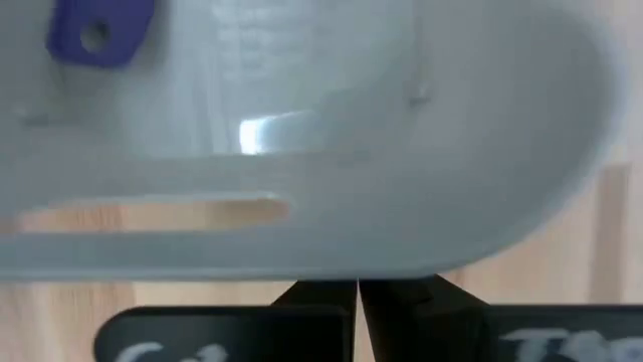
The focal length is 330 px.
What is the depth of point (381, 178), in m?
0.114
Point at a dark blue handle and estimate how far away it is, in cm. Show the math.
Pixel: (108, 20)
Edges: (49, 33), (145, 33)
Apparent size = 145 − 49 = 96 px
Real size ≈ 2.9 cm
Distance from the camera = focal length × real size / apparent size = 330 × 2.9 / 96 = 10.0 cm
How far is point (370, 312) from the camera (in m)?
0.086
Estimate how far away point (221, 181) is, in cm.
12.1
